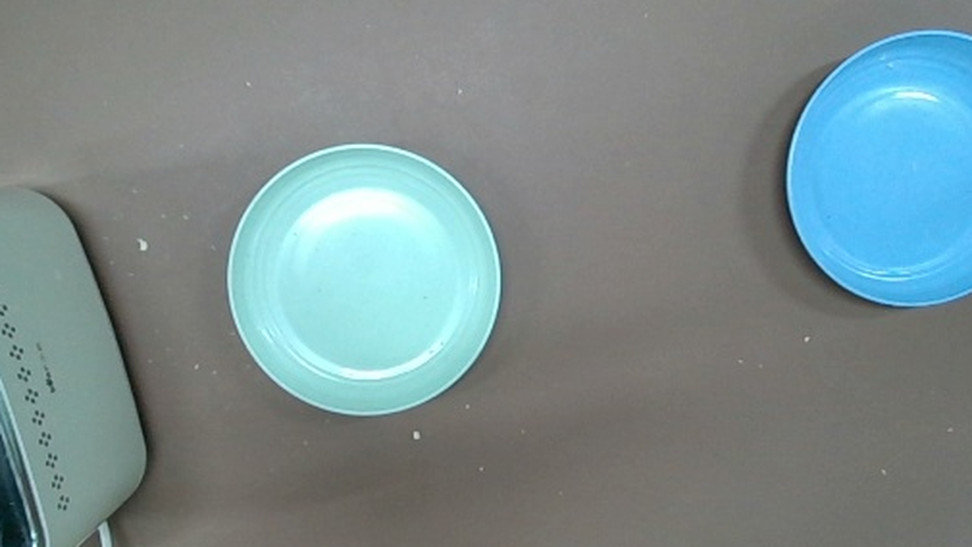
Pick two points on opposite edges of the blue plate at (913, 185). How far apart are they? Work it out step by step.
Actual span ≈ 19.7 cm
Edge pixels: (913, 33), (913, 305)
Apparent span = 305 - 33 = 272 px
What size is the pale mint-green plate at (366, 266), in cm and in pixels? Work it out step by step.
Actual span ≈ 20.0 cm
Edge pixels: (228, 280), (499, 280)
Apparent span = 499 - 228 = 271 px
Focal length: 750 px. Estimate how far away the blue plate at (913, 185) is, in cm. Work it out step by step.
Depth = focal length * actual span / apparent span = 750 * 19.7 / 272 = 54.3 cm
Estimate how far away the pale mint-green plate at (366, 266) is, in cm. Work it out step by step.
Depth = focal length * actual span / apparent span = 750 * 20.0 / 271 = 55.4 cm
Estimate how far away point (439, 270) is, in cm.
56.0
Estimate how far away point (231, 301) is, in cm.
54.8
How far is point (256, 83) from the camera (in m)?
0.55
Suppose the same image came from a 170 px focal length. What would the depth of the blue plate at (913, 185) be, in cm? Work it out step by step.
Depth = focal length * actual span / apparent span = 170 * 19.7 / 272 = 12.3 cm
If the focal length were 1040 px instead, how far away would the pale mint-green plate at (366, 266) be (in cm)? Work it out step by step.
Depth = focal length * actual span / apparent span = 1040 * 20.0 / 271 = 76.8 cm
